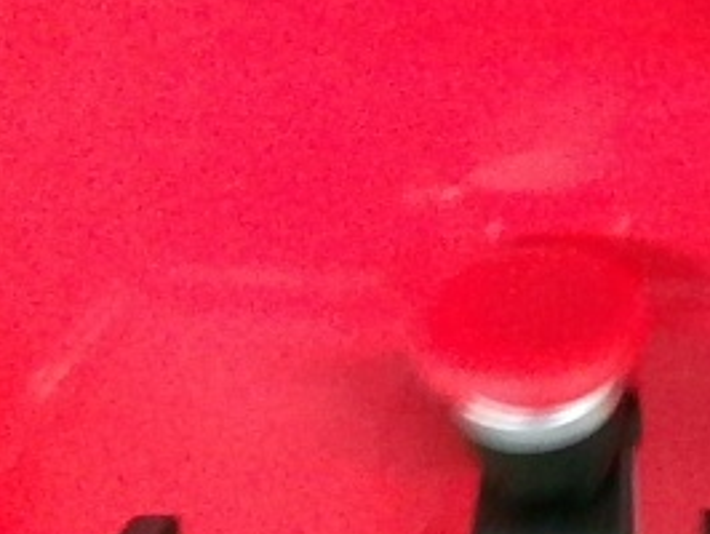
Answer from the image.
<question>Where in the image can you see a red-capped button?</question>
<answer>column 545, row 447</answer>
